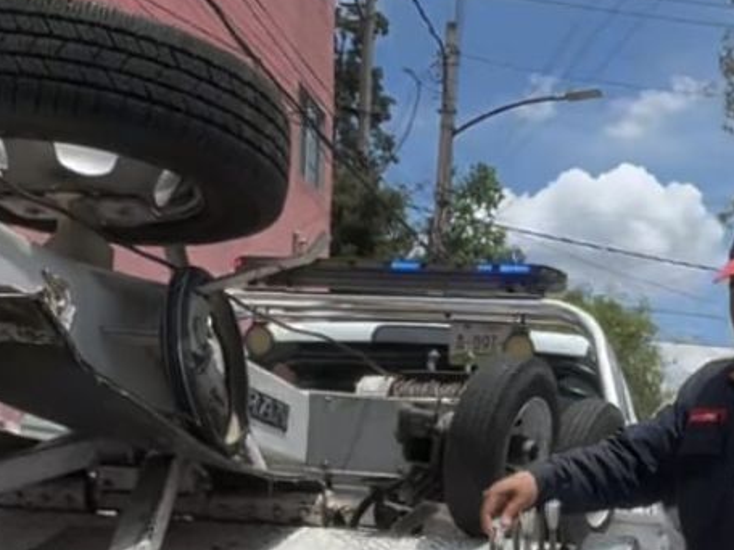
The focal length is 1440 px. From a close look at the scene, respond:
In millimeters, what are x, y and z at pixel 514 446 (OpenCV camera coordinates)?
(369, 431, 3606)

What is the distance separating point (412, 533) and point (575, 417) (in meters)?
0.81

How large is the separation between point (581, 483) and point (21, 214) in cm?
142

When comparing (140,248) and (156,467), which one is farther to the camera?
(140,248)

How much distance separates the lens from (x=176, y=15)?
16.9 metres

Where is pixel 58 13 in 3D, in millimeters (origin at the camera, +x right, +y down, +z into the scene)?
(-585, -499, 2855)

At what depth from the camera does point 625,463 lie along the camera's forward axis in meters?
3.29

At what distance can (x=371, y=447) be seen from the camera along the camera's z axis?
4.34 m

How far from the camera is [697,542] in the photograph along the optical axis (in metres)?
3.24

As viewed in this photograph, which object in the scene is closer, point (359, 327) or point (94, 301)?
point (94, 301)

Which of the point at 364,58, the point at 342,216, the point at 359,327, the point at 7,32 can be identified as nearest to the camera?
the point at 7,32

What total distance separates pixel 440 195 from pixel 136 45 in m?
23.6

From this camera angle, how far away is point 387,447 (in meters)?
4.31

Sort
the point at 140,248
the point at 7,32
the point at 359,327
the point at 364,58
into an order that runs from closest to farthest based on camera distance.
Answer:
the point at 7,32, the point at 140,248, the point at 359,327, the point at 364,58

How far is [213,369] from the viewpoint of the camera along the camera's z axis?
3.27 meters

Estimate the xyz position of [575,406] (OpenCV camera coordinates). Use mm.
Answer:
(601, 379, 4133)

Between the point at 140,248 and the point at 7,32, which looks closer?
the point at 7,32

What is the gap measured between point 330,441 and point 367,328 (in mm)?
1307

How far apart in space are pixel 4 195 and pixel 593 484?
144 cm

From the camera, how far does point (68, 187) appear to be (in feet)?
10.4

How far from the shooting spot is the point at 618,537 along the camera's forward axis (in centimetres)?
342

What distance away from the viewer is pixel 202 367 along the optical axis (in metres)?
3.17

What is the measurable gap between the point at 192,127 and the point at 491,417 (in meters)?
0.99
